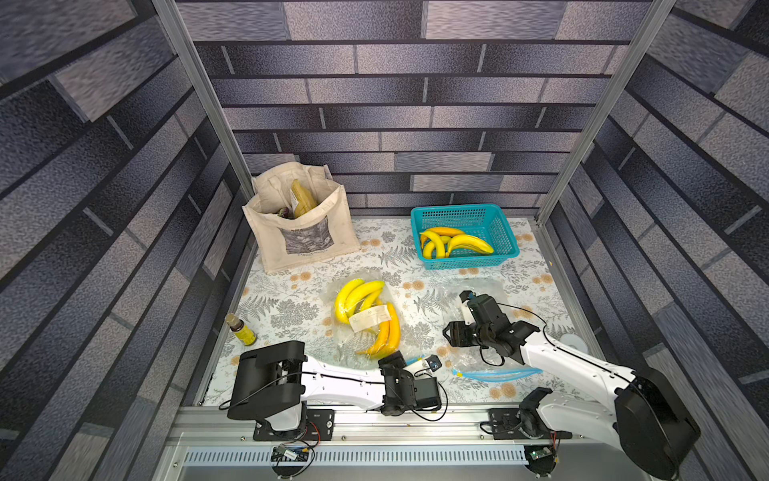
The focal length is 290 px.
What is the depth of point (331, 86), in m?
0.87
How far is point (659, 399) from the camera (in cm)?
45.2
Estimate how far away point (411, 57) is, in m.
0.82
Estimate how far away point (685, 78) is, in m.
0.66
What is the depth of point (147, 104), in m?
0.66
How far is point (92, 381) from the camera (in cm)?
54.5
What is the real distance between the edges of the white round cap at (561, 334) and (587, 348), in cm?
7.3
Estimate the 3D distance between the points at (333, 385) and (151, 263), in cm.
53.6
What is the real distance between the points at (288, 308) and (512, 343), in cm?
70.0
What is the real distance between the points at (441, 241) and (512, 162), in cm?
39.1
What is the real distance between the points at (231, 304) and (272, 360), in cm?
69.4
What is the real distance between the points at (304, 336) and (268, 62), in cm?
80.9
